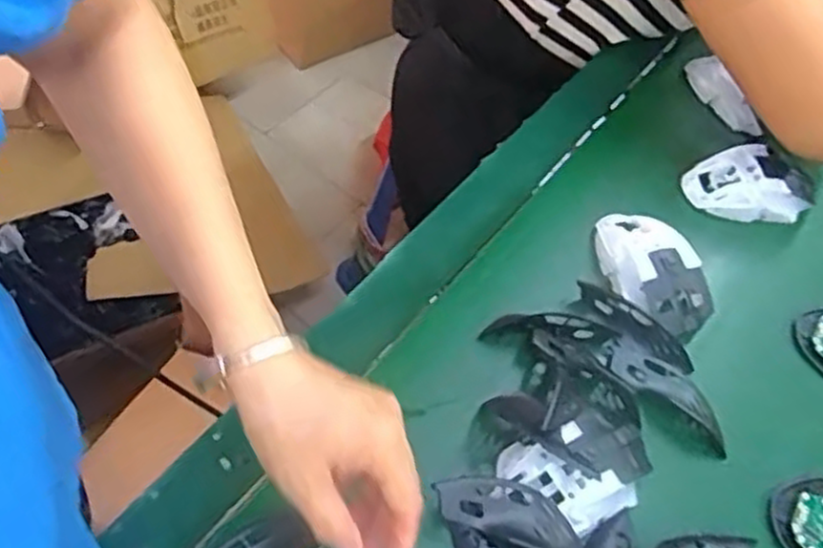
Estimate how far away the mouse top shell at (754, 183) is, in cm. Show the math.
Edges: (679, 180), (813, 185)
True span ≈ 12.1 cm
Apparent span = √((813 − 679)² + (185 − 180)²) = 134 px
Focal length ≈ 740 px
Distance from the camera = focal length × true span ÷ apparent span = 740 × 12.1 ÷ 134 = 66.8 cm
